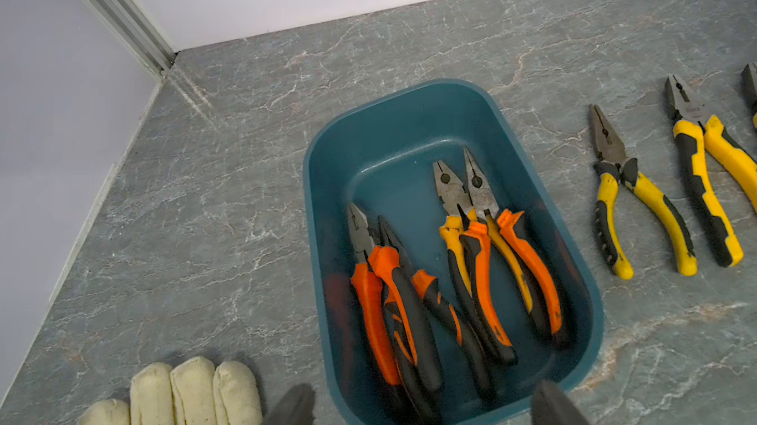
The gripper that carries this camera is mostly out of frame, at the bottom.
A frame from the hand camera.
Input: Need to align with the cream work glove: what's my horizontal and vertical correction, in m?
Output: Left by 0.184 m, then down by 0.175 m.
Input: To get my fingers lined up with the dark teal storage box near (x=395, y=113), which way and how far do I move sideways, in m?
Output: Left by 0.017 m.
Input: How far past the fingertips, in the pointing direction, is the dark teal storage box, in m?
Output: 0.271 m.
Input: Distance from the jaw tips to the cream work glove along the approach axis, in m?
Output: 0.114 m.
